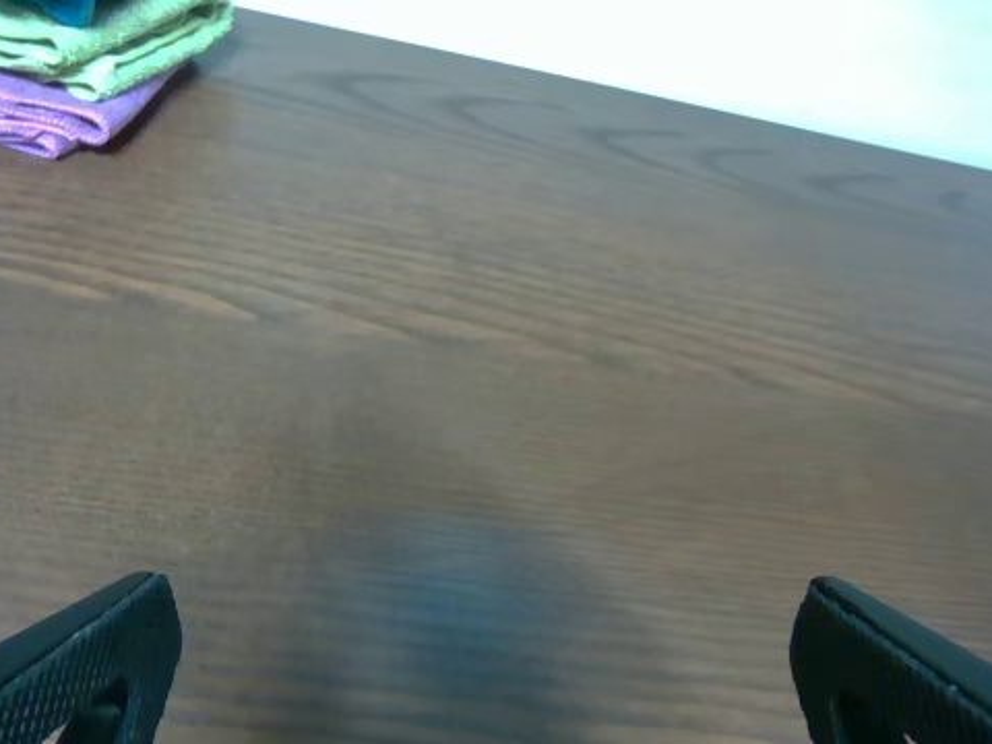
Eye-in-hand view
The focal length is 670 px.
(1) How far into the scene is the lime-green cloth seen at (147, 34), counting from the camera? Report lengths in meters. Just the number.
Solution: 0.386
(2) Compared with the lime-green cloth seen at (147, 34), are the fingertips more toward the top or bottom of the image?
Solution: bottom
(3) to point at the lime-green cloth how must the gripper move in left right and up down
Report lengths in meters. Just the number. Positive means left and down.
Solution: (0.194, -0.079)
